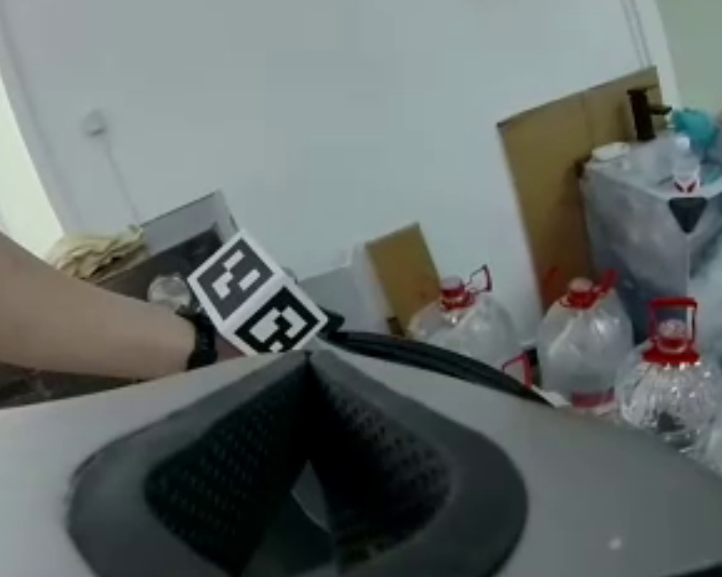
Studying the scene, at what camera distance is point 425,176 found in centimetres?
121.0

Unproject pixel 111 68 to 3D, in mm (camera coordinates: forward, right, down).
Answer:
(1004, -893, -732)

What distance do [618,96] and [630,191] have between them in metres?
0.427

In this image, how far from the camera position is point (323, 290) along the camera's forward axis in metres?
1.154

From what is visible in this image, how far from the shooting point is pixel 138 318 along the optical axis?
26.1 cm

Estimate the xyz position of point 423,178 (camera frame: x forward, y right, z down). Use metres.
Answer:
(1.213, 0.212, -0.352)

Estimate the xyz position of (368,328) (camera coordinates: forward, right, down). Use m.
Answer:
(1.235, 0.024, 0.126)

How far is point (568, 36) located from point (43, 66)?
76.73 inches

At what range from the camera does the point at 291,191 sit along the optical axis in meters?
1.233

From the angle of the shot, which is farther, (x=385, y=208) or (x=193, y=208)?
(x=385, y=208)

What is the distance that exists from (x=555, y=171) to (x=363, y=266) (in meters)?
0.718

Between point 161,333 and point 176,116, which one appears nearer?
point 161,333

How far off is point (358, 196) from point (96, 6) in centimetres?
119.2

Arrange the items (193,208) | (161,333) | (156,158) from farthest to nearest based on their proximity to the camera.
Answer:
(156,158), (193,208), (161,333)

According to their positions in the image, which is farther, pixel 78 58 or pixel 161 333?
pixel 78 58

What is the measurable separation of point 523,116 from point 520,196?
26.9cm

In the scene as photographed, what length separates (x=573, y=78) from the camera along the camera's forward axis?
105.2 cm

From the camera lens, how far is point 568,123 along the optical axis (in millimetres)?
1101

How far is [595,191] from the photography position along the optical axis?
1.093 meters

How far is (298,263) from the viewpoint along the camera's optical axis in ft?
4.493

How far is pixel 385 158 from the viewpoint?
3.869 ft

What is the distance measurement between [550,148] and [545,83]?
215 mm

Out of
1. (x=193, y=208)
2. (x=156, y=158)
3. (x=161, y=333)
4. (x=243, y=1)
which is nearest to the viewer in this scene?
(x=161, y=333)
